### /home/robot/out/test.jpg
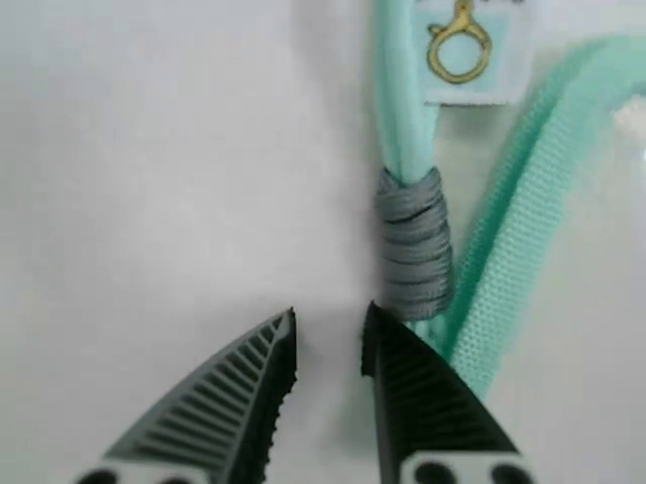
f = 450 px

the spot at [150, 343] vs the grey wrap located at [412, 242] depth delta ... 22 mm
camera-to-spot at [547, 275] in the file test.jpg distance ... 132 mm
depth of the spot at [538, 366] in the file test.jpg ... 140 mm
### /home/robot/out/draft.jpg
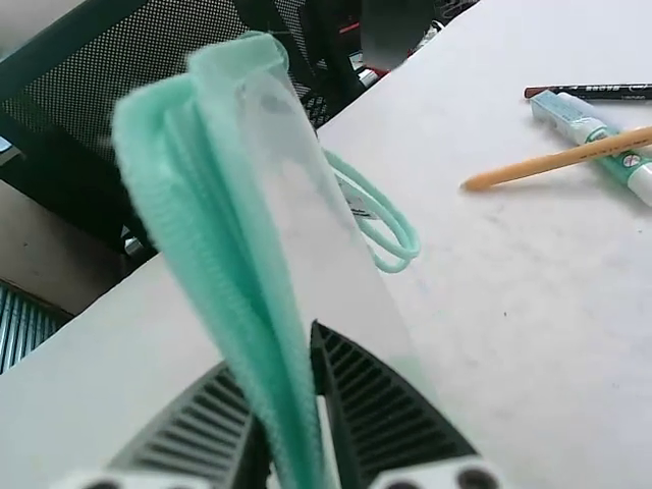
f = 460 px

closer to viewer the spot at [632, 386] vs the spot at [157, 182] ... the spot at [157, 182]
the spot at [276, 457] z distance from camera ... 130 mm
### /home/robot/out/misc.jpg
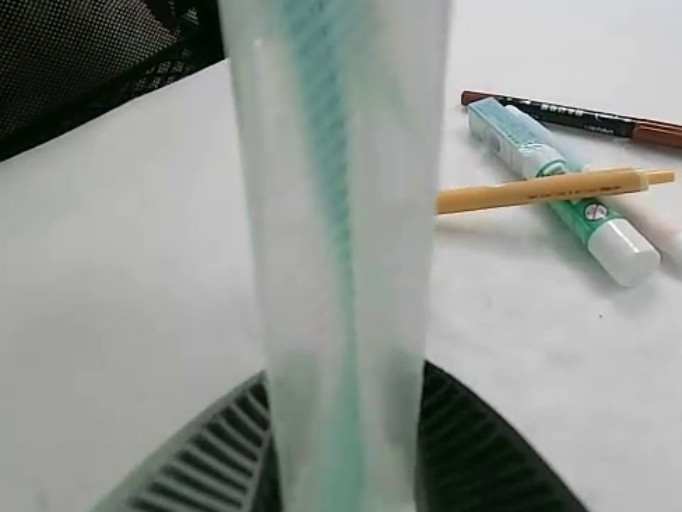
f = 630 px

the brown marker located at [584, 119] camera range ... 338 mm
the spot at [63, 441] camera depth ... 232 mm
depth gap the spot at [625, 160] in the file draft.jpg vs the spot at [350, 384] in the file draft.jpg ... 131 mm
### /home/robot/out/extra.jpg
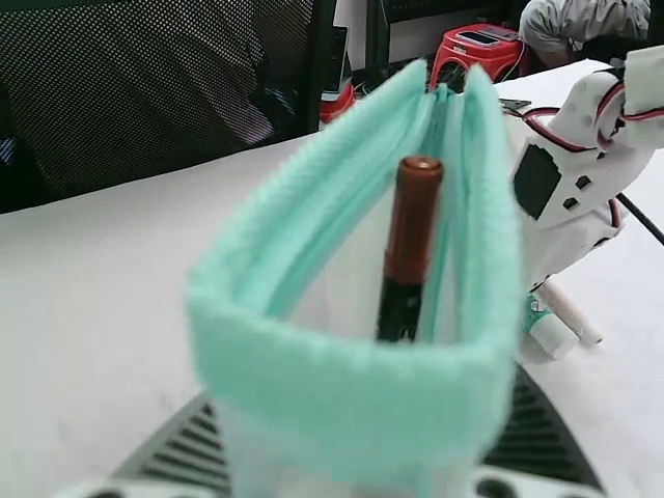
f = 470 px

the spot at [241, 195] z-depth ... 407 mm
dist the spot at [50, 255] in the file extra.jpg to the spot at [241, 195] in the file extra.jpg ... 157 mm
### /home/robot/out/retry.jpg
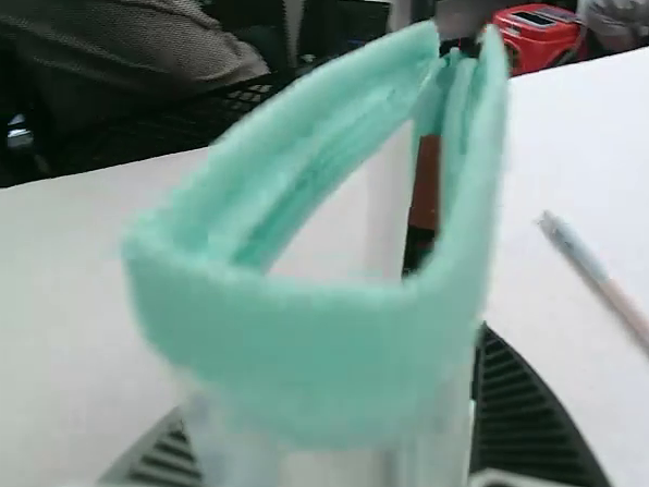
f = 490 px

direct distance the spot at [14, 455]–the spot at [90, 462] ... 42 mm
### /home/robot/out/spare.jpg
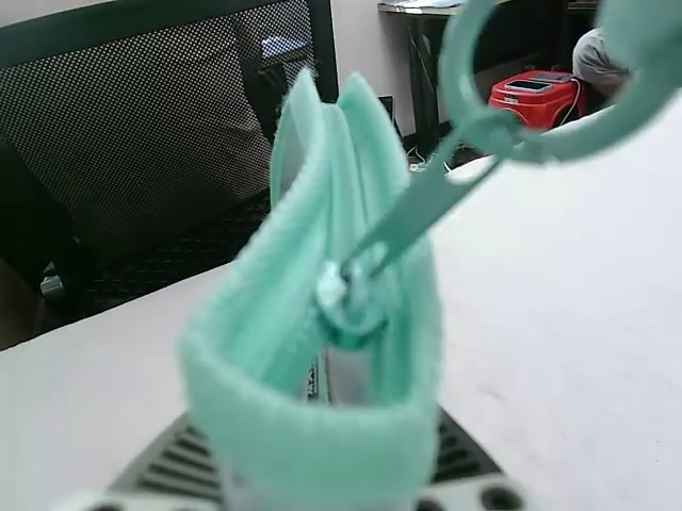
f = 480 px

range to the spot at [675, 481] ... 205 mm
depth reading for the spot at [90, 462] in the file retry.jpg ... 236 mm
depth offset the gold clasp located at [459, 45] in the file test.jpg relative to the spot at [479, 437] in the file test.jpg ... 34 mm
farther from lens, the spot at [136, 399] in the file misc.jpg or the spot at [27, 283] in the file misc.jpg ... the spot at [27, 283] in the file misc.jpg
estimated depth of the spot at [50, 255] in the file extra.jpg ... 373 mm
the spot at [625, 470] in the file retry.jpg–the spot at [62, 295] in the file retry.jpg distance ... 331 mm
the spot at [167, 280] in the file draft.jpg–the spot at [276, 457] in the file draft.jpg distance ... 332 mm
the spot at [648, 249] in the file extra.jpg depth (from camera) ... 382 mm
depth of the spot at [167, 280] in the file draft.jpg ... 432 mm
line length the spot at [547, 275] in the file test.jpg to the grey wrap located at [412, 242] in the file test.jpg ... 41 mm
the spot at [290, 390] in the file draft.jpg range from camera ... 134 mm
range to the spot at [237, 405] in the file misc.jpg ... 129 mm
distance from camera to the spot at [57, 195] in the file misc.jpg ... 352 mm
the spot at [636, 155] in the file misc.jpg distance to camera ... 320 mm
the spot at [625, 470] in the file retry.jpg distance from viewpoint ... 220 mm
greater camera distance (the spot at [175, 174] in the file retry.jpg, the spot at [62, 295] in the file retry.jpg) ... the spot at [175, 174] in the file retry.jpg
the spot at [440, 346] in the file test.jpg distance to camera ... 139 mm
